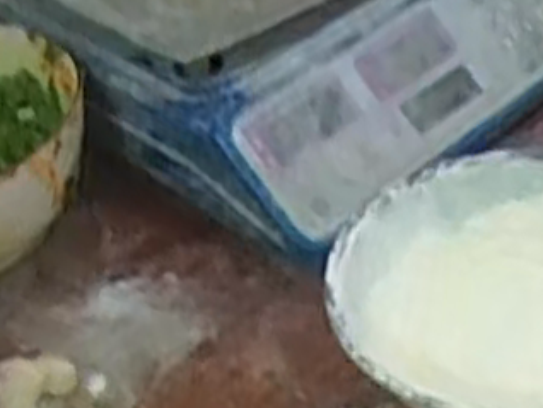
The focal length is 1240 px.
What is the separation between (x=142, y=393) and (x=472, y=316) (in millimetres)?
162

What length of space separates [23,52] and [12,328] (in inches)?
6.32

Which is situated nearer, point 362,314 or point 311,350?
point 362,314

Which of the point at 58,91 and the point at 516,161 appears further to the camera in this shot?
the point at 58,91

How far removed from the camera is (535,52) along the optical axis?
2.305ft

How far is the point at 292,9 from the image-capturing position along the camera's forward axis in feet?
2.147

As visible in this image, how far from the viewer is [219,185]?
25.27 inches

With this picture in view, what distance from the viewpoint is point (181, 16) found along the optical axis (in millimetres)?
658

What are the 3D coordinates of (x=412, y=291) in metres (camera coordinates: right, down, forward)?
(0.065, 0.040, 0.569)

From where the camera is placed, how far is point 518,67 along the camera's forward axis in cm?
69.4

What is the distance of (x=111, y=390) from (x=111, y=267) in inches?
3.24

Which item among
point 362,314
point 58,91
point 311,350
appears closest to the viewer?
point 362,314

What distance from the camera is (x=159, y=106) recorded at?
0.658 meters

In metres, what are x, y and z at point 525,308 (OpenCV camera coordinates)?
(0.118, 0.049, 0.574)

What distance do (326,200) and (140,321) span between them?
0.111m

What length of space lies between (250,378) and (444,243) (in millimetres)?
114

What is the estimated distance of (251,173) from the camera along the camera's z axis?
62.6 centimetres

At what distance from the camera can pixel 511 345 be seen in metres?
0.560

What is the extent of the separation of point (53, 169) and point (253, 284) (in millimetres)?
115

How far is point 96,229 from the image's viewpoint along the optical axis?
2.252ft

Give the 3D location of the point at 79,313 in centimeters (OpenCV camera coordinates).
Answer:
(-9.7, 5.5, 64.2)

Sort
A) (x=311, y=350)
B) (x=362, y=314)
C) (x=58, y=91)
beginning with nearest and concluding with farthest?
(x=362, y=314) → (x=311, y=350) → (x=58, y=91)
